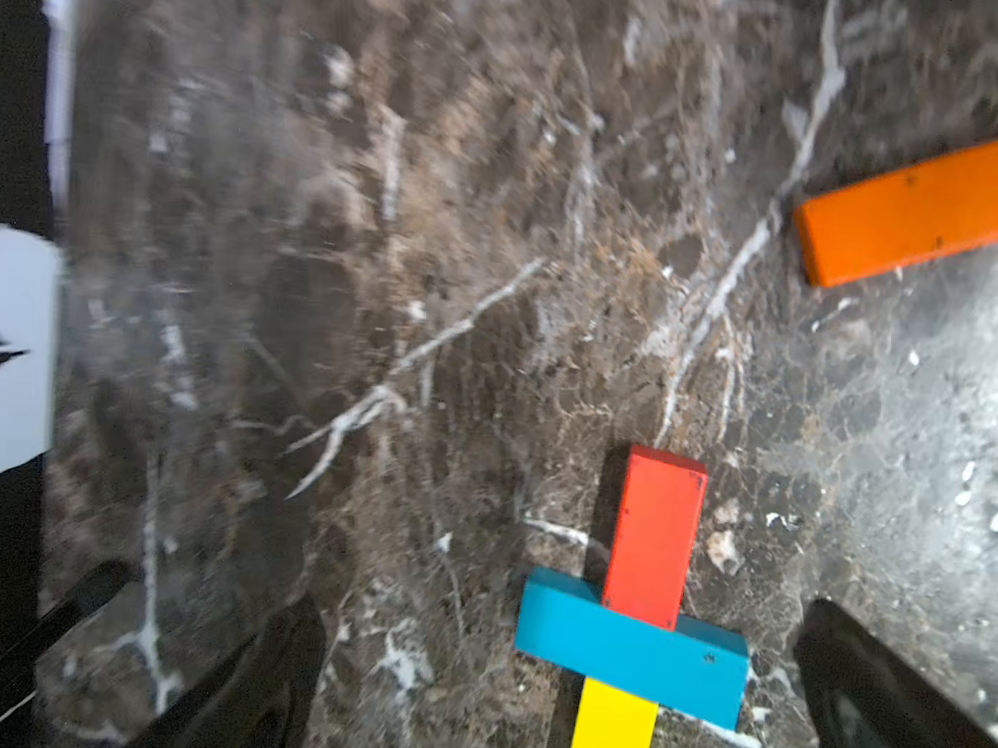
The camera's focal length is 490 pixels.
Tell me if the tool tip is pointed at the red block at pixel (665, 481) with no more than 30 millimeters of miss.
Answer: no
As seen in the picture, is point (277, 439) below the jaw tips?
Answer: No.
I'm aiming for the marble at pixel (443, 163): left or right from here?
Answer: Left!
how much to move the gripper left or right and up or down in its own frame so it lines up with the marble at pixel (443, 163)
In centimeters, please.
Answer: The sideways and vertical offset from the gripper's axis to the marble at pixel (443, 163) is 4.6 centimeters left and 5.9 centimeters up.
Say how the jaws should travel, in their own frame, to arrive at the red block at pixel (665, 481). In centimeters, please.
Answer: Move 4.4 centimeters right, 3.8 centimeters down and 8.1 centimeters forward.
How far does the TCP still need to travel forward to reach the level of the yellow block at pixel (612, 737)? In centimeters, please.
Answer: About 4.7 centimeters, forward only.
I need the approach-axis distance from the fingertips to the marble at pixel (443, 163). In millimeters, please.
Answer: 161 millimeters from the fingertips.
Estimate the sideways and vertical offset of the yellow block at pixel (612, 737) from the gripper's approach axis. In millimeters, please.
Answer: Go 26 millimeters right and 135 millimeters down.
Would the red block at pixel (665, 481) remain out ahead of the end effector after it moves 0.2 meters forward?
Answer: no
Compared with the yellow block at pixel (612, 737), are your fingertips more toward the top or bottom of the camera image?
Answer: The fingertips are closer to the top edge than the yellow block at pixel (612, 737).
